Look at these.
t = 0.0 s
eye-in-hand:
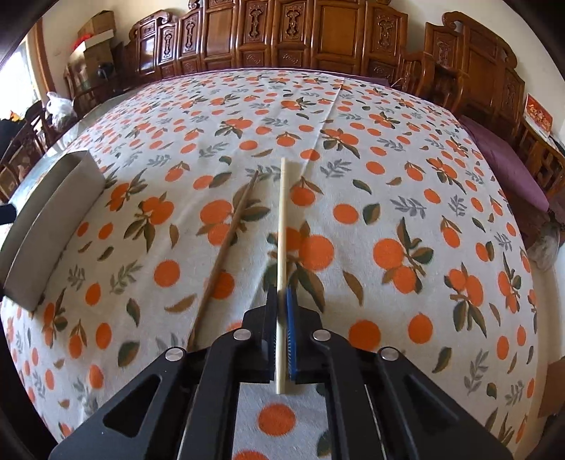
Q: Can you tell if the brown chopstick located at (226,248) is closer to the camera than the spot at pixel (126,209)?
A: yes
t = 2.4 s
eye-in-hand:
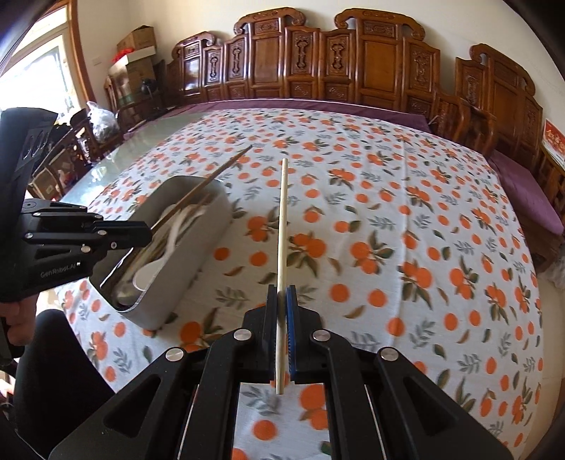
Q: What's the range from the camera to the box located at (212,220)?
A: around 255 mm
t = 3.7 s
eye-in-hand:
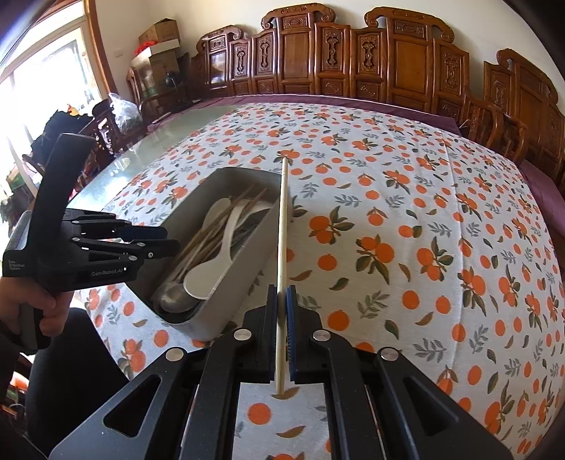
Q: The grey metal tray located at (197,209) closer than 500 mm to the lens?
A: yes
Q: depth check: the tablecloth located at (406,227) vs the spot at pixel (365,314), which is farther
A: the tablecloth located at (406,227)
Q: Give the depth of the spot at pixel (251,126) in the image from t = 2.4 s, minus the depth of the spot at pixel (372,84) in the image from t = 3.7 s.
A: -375 mm
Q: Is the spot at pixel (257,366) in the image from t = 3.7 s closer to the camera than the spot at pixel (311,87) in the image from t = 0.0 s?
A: yes
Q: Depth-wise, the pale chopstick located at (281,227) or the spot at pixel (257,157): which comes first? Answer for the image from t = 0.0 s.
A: the pale chopstick located at (281,227)
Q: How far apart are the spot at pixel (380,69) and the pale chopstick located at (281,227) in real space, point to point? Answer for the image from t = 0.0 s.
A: around 1161 mm
